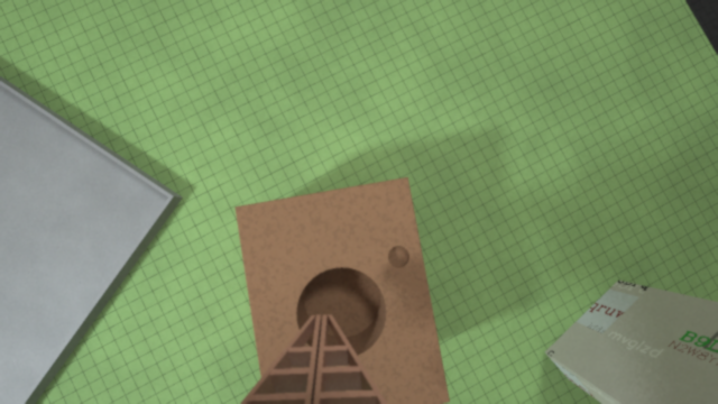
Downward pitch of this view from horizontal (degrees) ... 86°
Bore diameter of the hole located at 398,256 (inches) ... 0.4 in
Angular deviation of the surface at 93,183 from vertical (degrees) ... 90°
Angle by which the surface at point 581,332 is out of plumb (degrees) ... 0°
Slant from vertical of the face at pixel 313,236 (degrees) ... 90°
